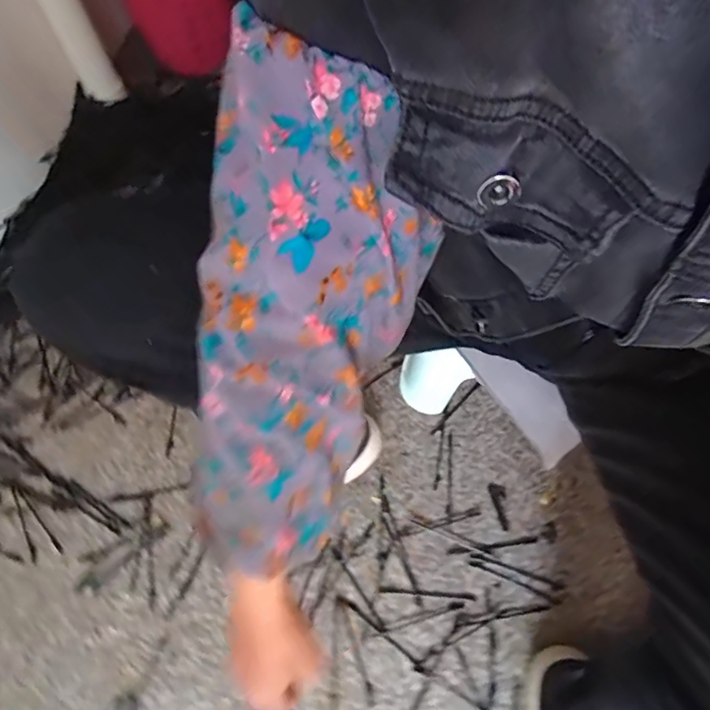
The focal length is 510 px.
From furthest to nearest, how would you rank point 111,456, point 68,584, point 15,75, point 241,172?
point 15,75
point 111,456
point 68,584
point 241,172

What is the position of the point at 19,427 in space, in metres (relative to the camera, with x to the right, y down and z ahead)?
(-0.464, 0.101, 0.712)

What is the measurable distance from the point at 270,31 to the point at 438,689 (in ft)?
2.14

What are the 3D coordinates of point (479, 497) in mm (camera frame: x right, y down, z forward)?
(163, 187, 674)

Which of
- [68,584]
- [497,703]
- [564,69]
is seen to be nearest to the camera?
[564,69]

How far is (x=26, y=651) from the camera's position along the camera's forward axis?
0.61m

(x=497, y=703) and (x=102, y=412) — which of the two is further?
(x=102, y=412)

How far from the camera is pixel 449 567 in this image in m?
0.64

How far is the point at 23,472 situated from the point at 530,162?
73.7 centimetres

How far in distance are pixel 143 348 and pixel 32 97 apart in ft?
2.66

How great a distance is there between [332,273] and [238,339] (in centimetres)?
6.4

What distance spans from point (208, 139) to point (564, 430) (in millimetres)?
764

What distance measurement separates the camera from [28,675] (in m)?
0.61

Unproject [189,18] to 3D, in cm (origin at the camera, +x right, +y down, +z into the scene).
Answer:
(-28.6, -58.2, 88.9)

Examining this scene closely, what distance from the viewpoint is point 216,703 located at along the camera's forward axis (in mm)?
582

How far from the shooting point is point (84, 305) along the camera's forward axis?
29.3cm

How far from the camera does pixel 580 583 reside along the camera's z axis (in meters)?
0.63

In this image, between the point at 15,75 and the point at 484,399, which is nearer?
the point at 484,399

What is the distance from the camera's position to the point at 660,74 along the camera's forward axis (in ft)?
0.51

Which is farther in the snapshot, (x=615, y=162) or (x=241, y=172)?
(x=241, y=172)

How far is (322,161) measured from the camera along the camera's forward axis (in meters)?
0.20

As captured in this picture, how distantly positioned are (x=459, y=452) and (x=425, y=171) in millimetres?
564

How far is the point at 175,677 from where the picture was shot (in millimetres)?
601
